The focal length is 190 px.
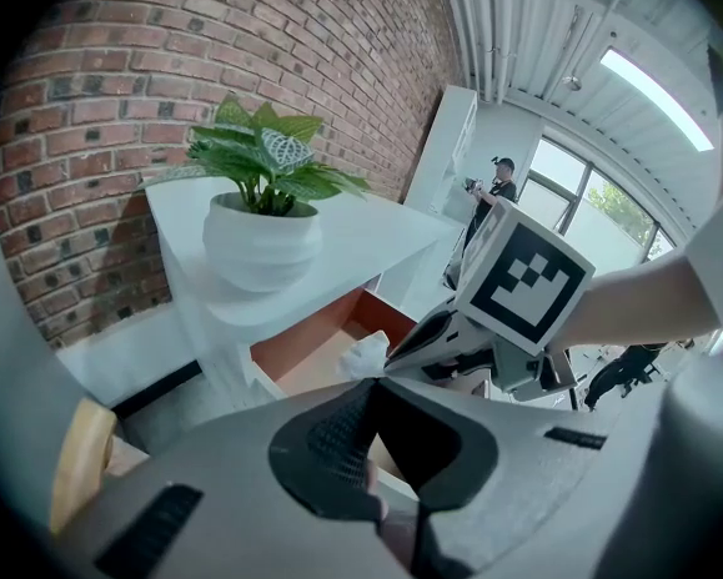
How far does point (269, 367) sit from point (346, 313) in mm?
209

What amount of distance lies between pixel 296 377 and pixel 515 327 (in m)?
0.33

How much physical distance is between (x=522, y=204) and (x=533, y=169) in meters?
0.61

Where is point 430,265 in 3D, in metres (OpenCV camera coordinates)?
(0.666, -0.237, 1.752)

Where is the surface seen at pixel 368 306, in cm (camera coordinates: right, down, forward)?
(1.8, 4.0, 44.5)

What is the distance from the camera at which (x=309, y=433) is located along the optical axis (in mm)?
56

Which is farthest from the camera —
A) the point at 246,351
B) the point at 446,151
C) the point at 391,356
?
the point at 446,151

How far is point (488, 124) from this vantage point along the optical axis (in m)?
1.89

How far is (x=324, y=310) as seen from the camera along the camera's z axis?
12.08 inches

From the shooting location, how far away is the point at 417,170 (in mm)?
1510

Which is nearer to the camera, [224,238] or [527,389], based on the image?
[224,238]

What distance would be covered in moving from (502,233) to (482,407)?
0.08 m

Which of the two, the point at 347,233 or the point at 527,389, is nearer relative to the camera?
the point at 527,389

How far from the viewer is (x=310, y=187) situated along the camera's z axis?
0.07 metres

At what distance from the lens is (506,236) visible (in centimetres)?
7.8

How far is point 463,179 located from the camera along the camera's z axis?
2.28 m

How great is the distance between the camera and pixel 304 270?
9.4 centimetres

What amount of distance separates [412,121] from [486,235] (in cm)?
167.2

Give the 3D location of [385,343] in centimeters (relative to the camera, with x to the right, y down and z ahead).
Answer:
(3.0, 7.0, 23.5)

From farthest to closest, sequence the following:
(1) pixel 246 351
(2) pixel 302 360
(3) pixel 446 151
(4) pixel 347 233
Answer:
(3) pixel 446 151
(2) pixel 302 360
(4) pixel 347 233
(1) pixel 246 351

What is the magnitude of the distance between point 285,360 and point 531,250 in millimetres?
318

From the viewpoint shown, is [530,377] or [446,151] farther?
[446,151]

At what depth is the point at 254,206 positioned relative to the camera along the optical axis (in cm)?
7.7
